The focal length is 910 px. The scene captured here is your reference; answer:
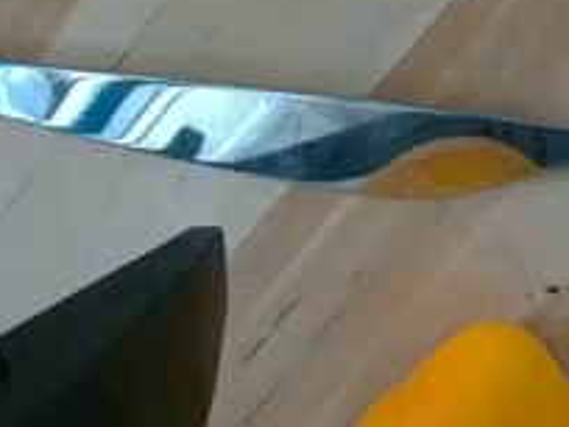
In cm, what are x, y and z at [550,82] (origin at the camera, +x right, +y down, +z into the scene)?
(4.3, -2.1, 13.9)

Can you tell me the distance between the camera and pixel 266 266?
0.162 metres

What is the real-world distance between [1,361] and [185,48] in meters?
0.079

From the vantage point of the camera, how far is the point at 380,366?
16.8 cm

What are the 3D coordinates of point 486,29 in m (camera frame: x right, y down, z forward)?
(0.032, -0.029, 0.137)

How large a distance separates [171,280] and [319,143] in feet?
0.196

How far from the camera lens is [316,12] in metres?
0.139

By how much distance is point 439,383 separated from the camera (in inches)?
5.54

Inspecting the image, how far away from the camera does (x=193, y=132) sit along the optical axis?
15.0cm

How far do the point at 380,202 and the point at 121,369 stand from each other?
0.081 metres

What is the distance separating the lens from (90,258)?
0.166 m

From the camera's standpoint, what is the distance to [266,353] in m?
0.170

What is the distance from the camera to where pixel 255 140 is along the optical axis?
0.149m

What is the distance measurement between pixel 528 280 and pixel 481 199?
0.018 m

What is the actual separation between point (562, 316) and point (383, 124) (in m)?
0.049

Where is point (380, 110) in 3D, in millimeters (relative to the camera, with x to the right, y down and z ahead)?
(16, -17, 143)

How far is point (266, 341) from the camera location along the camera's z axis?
6.64 inches

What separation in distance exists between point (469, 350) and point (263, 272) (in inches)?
1.53
